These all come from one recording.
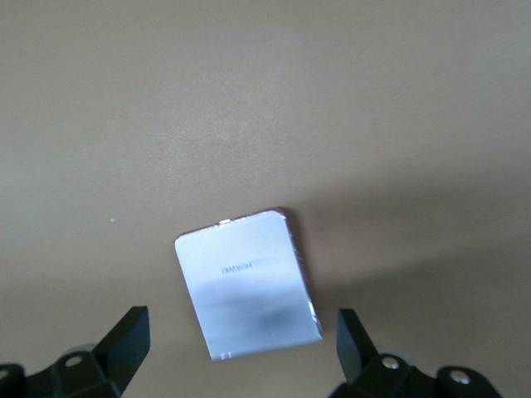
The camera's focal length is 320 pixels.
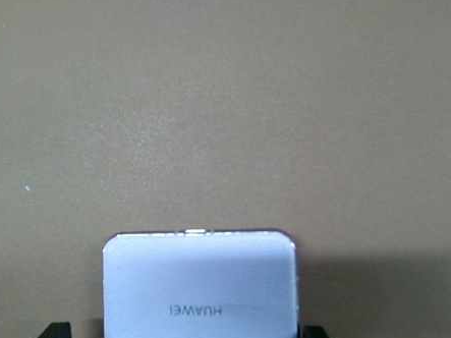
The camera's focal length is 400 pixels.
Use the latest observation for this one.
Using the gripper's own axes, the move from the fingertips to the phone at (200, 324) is 0.4 cm to the right, 1.3 cm up and 1.8 cm back.
